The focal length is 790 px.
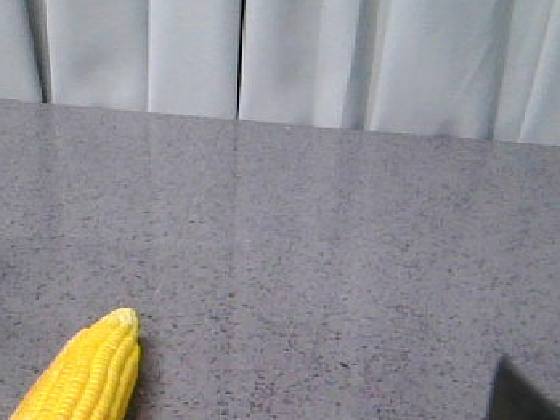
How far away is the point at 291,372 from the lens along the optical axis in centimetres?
45.1

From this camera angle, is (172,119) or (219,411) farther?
(172,119)

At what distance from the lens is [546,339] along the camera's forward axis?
49.9 centimetres

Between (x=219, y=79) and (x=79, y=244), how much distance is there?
275 mm

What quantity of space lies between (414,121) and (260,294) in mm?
318

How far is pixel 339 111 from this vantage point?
0.769 meters

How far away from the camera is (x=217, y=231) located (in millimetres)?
585

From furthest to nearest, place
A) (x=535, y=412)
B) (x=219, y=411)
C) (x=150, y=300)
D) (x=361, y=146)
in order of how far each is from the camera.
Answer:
(x=361, y=146), (x=150, y=300), (x=219, y=411), (x=535, y=412)

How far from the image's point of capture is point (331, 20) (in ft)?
2.396

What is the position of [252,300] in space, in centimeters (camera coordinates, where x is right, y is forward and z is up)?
(-1.8, 51.2, -5.9)

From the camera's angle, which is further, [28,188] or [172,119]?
[172,119]

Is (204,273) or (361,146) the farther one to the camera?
(361,146)

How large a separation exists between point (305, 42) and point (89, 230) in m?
0.292

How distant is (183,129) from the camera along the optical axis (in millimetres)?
750

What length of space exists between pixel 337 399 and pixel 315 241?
0.170 meters

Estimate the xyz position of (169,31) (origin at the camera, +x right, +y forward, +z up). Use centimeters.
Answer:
(-10.5, 74.9, 17.0)

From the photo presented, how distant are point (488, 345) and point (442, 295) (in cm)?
5.4

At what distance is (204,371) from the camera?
44.7 centimetres

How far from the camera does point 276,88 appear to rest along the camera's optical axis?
0.768 meters

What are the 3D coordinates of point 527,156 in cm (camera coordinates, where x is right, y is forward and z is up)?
(22.2, 74.2, 4.8)

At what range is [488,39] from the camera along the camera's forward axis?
2.375 ft

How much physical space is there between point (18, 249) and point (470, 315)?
1.017 ft

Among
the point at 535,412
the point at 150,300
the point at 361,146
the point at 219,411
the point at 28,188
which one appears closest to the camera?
the point at 535,412
